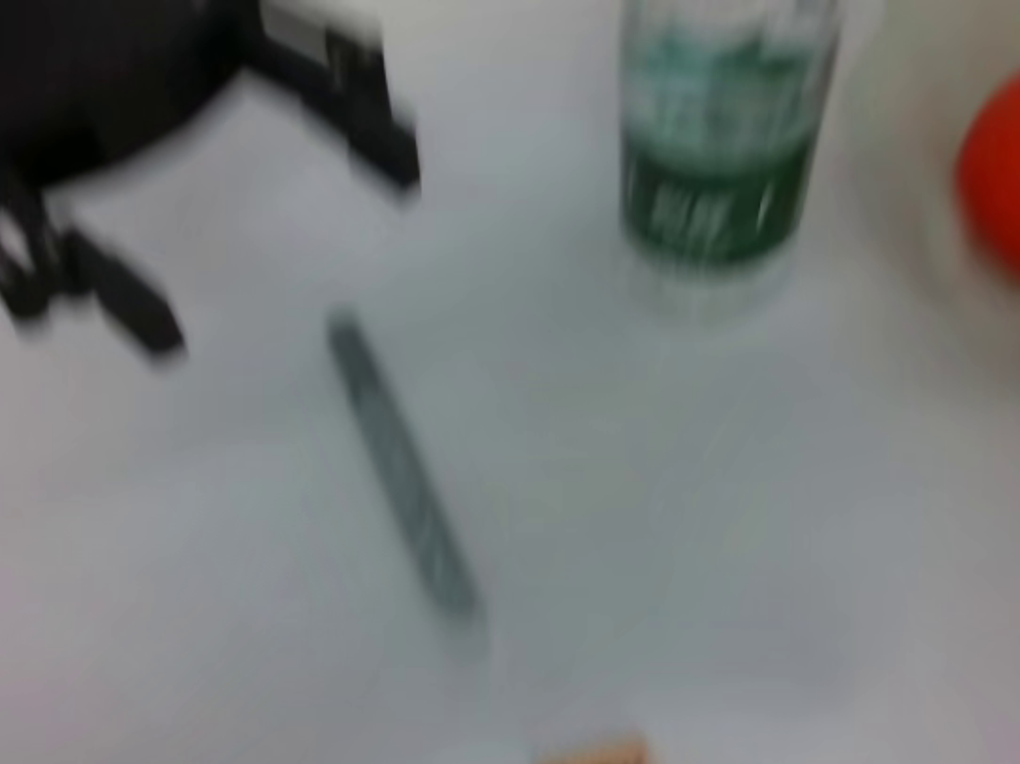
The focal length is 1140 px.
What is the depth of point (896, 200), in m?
0.407
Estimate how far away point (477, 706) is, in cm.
32.7
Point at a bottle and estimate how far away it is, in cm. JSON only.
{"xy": [725, 76], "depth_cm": 29.6}
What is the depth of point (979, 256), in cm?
38.6
